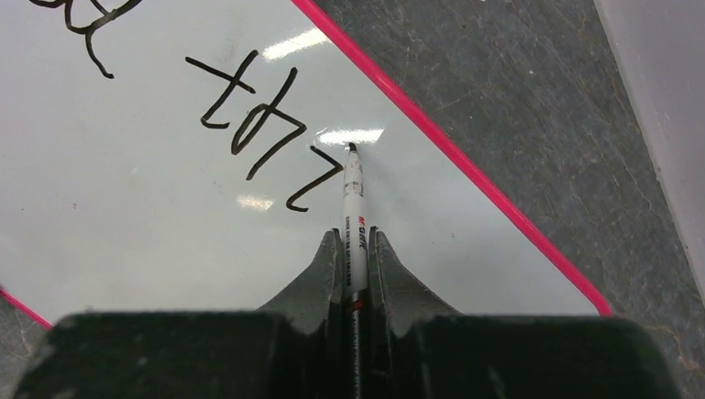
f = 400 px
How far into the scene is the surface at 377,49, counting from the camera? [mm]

about 394 millimeters

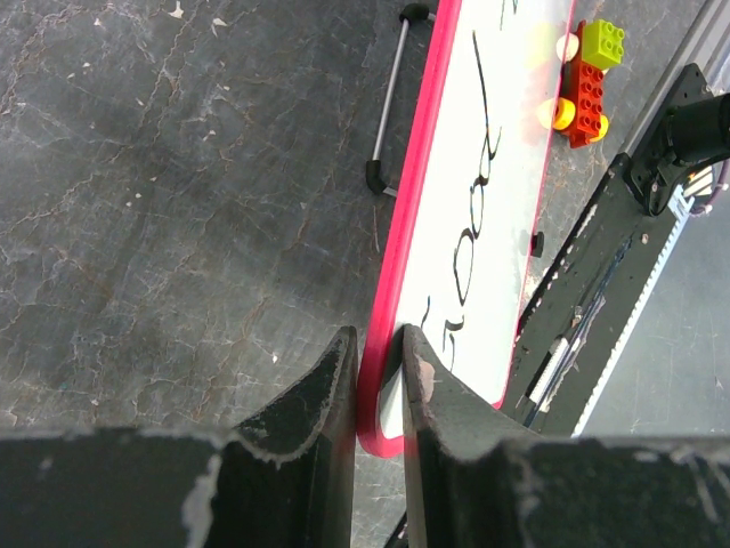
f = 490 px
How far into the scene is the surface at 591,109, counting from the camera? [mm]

about 456 millimeters

